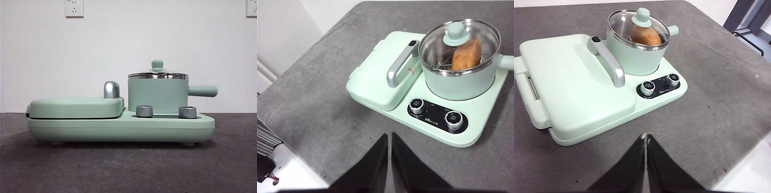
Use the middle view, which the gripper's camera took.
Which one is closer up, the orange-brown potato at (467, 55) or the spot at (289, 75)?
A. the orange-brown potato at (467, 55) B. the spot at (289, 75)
A
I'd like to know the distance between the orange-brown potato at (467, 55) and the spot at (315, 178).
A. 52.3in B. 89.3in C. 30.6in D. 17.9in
D
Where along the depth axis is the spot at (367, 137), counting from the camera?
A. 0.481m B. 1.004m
A
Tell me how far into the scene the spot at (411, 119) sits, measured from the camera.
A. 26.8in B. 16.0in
B
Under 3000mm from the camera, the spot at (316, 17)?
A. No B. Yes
B
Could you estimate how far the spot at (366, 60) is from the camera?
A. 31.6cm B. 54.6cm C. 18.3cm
B
